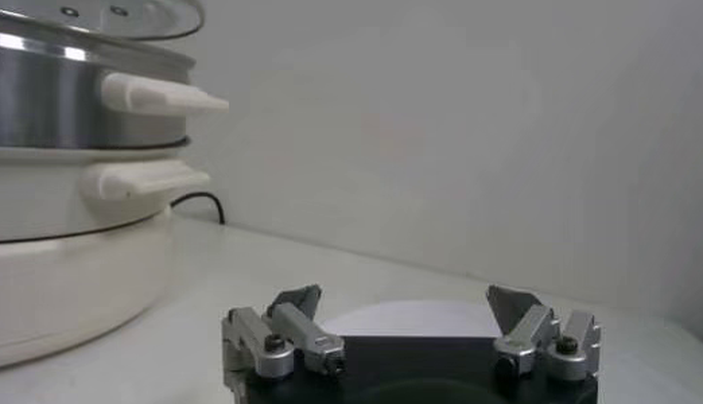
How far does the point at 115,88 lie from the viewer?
29.2 centimetres

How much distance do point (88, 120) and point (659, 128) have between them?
605 millimetres

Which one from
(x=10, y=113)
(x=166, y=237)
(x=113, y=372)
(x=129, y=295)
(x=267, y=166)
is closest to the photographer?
(x=10, y=113)

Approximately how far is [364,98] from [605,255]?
0.388 metres

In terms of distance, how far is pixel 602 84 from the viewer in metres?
0.530

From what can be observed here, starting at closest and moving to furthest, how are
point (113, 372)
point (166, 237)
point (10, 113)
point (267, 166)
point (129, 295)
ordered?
point (10, 113), point (113, 372), point (129, 295), point (166, 237), point (267, 166)

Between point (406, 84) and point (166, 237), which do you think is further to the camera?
point (406, 84)

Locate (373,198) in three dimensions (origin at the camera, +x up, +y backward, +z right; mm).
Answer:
(5, -626, 33)

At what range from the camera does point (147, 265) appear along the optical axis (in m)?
0.373

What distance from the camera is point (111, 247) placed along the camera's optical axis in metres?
0.331

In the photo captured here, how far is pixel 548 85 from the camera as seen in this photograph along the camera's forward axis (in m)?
0.545

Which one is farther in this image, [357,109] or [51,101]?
[357,109]

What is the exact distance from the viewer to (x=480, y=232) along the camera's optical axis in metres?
0.599

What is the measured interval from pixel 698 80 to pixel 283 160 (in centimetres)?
55.1

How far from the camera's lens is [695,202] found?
0.530 metres

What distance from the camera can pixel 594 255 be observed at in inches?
22.44

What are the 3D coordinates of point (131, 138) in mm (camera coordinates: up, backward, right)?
(45, -319, -153)

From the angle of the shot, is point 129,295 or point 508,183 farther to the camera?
point 508,183

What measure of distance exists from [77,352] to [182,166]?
0.507ft

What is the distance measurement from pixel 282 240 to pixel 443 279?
9.41 inches

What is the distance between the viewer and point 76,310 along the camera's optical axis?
0.317 metres

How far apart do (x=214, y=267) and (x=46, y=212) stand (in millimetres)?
246

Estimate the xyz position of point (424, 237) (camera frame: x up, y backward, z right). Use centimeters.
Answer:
(-5.0, -61.8, 10.4)
